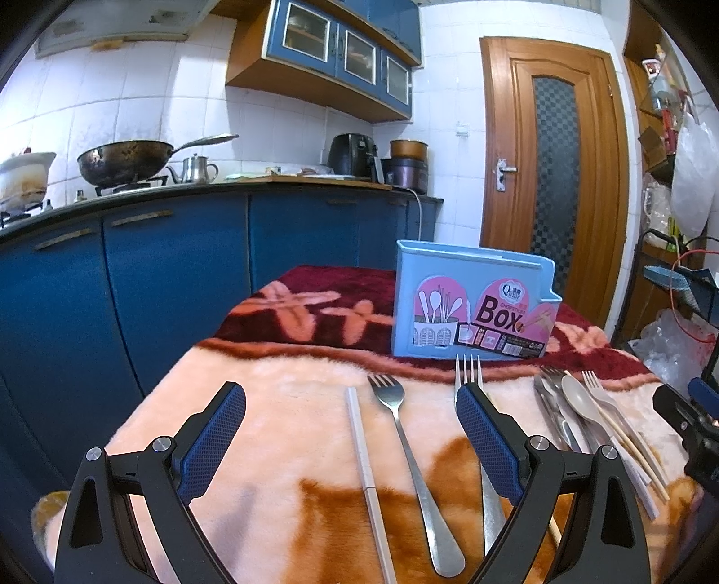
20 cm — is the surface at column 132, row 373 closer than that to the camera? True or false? False
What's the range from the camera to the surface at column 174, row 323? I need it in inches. 22.7 in
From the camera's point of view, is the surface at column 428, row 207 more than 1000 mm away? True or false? True
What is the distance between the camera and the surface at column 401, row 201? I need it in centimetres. 121.9 cm
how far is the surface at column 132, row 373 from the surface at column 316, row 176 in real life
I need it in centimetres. 95.0 cm
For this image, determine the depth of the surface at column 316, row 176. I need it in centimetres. 103.0 cm
